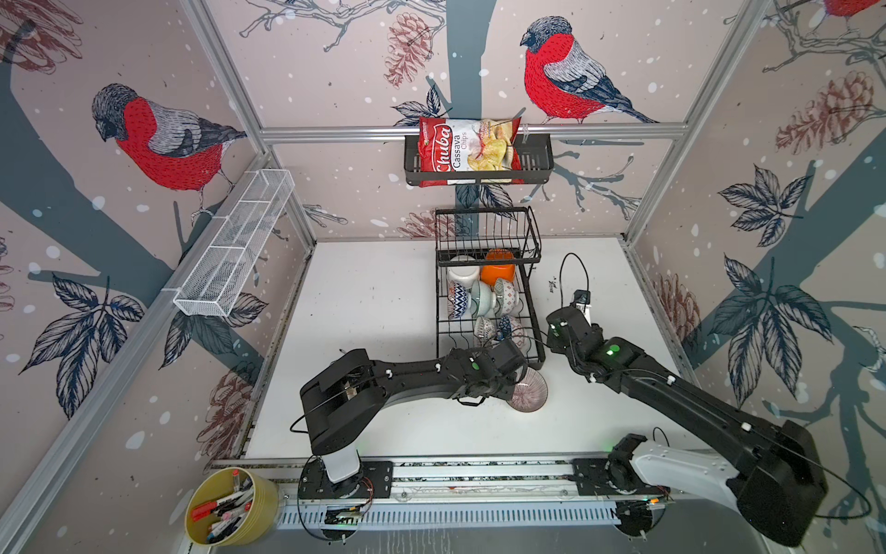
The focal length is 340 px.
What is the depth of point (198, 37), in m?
0.749
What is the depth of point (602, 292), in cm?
108.1
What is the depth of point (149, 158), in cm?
63.7
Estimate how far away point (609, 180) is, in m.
1.102
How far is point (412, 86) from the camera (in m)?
0.884
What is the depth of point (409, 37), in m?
0.803
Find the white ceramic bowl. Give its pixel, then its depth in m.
(464, 270), 1.042 m
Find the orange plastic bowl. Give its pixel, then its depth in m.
(489, 273), 1.053 m
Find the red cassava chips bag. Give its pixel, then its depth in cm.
(445, 145), 89.4 cm
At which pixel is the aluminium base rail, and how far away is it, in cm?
(496, 491), 73.5 cm
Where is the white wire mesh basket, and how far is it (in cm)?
(215, 283), 71.7 cm
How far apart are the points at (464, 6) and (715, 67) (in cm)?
62.7
